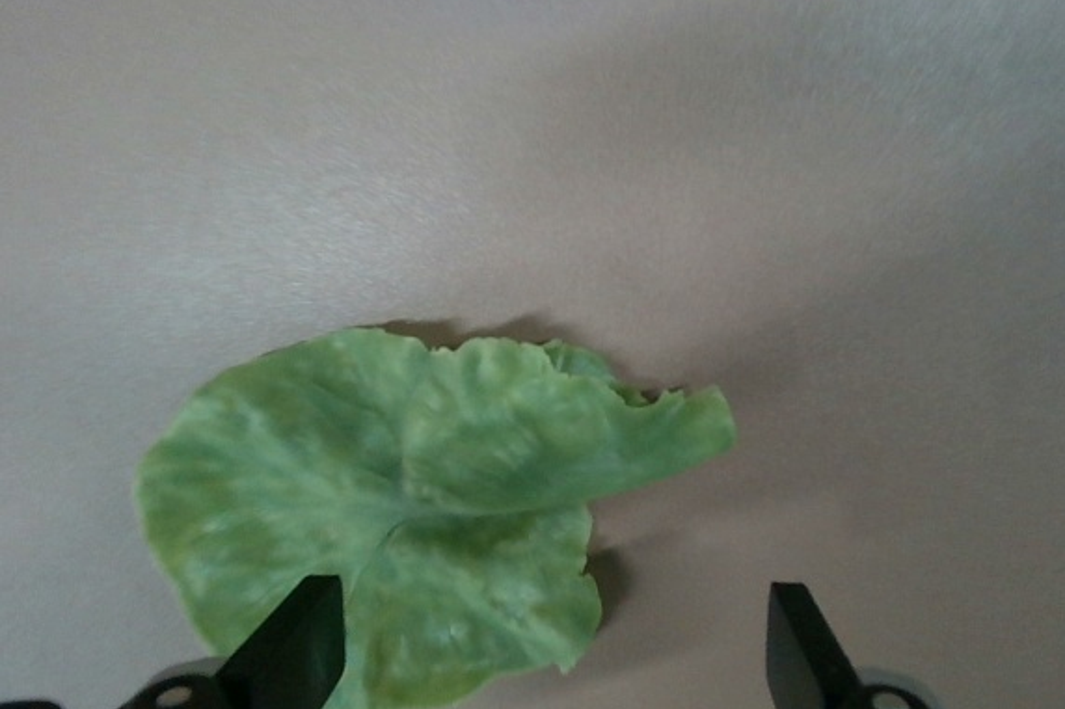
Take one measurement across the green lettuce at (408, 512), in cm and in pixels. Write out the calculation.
Actual size ≈ 14.8 cm
Edge pixels: (172, 580), (732, 420)
Size in the image = √((732 − 172)² + (580 − 420)²) = 582 px
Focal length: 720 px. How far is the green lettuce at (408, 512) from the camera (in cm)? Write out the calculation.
Distance from the camera = focal length × actual size / size in the image = 720 × 14.8 / 582 = 18.3 cm
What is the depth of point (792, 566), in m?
0.19
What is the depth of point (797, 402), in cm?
17.9
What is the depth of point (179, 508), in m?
0.18
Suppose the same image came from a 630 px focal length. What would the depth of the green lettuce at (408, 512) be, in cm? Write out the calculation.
Distance from the camera = focal length × actual size / size in the image = 630 × 14.8 / 582 = 16.0 cm
